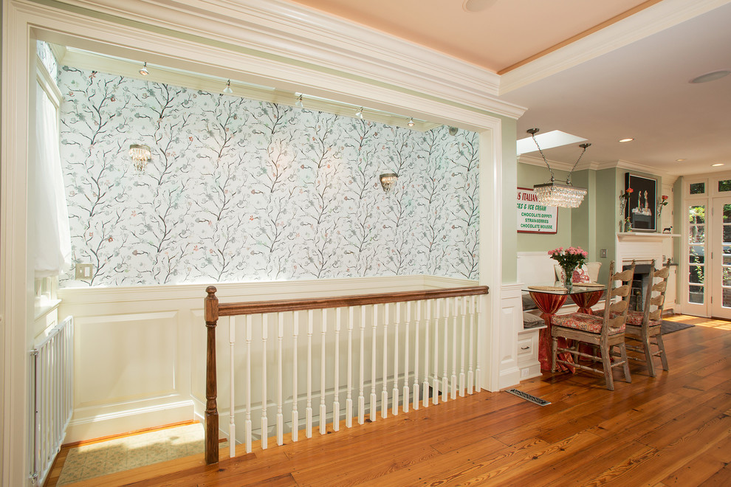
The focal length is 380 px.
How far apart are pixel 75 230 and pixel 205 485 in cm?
206

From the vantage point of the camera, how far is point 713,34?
2.19 metres

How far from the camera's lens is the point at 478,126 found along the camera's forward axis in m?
3.25

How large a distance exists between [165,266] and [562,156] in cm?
520

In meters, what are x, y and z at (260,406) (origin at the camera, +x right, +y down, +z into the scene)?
(-0.94, 1.45, 3.36)

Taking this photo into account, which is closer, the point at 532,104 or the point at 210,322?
the point at 210,322

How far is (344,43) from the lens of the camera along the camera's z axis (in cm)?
240

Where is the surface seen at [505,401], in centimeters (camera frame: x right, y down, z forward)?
(115, 130, 312)

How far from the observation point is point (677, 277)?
688 centimetres

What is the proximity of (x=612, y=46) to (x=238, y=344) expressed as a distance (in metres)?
3.53

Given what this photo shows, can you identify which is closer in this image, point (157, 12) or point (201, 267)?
point (157, 12)

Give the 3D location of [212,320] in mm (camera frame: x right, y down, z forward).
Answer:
(-869, 437, 2143)

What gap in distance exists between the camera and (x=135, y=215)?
117 inches

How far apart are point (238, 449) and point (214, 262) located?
1.52 meters

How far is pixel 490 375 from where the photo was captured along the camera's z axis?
3.32 m

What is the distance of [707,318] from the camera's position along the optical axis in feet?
21.4

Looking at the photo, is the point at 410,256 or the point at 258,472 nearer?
the point at 258,472

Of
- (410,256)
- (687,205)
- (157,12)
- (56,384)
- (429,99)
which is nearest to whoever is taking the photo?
(157,12)

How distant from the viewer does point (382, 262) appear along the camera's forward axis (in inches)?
164

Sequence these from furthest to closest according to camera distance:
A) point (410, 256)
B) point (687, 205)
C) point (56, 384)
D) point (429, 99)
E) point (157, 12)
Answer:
point (687, 205) > point (410, 256) > point (429, 99) > point (56, 384) > point (157, 12)

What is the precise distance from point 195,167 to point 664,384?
464 cm

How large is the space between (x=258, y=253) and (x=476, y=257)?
79.7 inches

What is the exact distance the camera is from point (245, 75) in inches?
88.6
